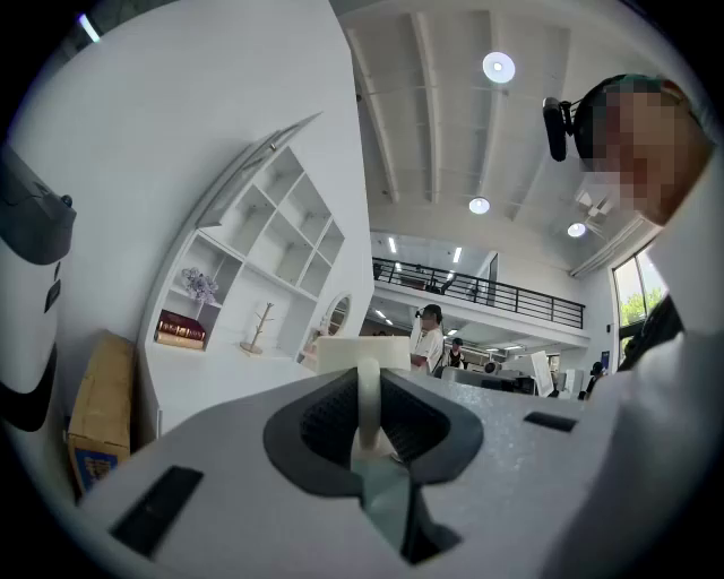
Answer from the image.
Query: Less than 3.2 ft from the camera: is that where the point at 342,262 is?
A) No
B) Yes
Result: A
Query: Please report the distance between the lens and the point at 251,363.
A) 1.5 ft
B) 2.7 ft
Result: B
Query: What's the range from the camera to the point at 300,219?
A) 2.9 ft
B) 4.1 ft
C) 2.0 ft
Result: B
Query: Which of the point at 380,223 and the point at 464,145 is at the front, depth-wise?
A) the point at 464,145
B) the point at 380,223
Result: A
Query: Depth difference? the point at 425,231 vs. the point at 232,371.
A) 15.2 ft
B) 3.9 ft
C) 2.0 ft
D) 7.7 ft
Result: A
